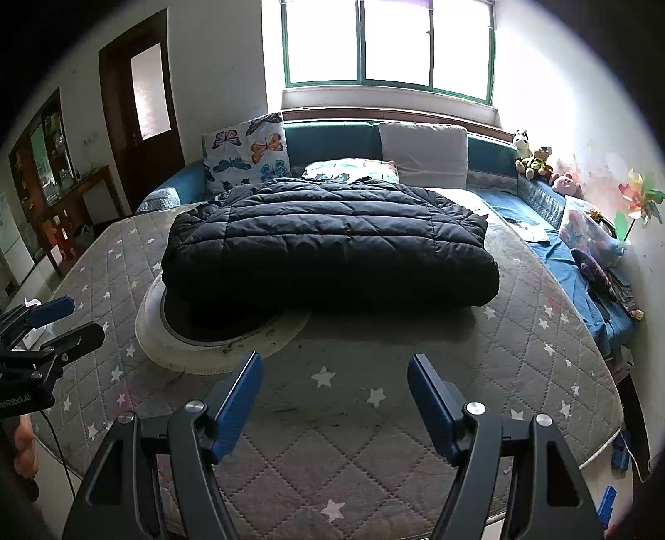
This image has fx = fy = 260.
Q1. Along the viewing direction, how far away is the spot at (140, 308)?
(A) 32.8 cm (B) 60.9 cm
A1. A

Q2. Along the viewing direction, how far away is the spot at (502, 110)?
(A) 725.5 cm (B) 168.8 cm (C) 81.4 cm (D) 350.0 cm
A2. B

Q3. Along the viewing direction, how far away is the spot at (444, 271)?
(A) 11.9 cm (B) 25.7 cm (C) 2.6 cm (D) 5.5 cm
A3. B

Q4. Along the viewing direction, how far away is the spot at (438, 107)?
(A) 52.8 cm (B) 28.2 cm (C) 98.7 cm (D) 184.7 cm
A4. D

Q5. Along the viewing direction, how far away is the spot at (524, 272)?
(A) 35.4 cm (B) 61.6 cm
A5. A

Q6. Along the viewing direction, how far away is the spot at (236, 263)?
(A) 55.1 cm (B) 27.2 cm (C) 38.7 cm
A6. B

